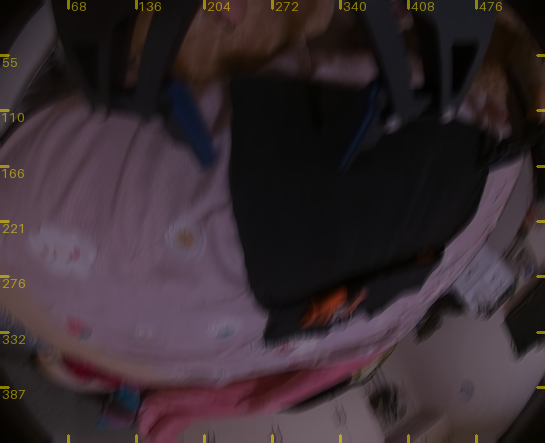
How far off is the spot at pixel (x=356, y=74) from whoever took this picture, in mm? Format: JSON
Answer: {"result_mm": 125}
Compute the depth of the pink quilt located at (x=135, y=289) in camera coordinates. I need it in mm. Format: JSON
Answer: {"result_mm": 175}
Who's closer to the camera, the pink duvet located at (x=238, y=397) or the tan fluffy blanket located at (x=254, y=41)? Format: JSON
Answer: {"result": "tan fluffy blanket"}
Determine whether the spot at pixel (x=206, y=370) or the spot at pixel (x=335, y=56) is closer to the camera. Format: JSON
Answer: {"result": "spot at pixel (x=335, y=56)"}
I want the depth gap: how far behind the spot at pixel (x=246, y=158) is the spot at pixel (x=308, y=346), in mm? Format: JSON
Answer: {"result_mm": 408}
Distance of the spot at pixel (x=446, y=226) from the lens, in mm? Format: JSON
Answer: {"result_mm": 272}
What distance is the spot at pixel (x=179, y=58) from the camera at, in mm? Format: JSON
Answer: {"result_mm": 90}
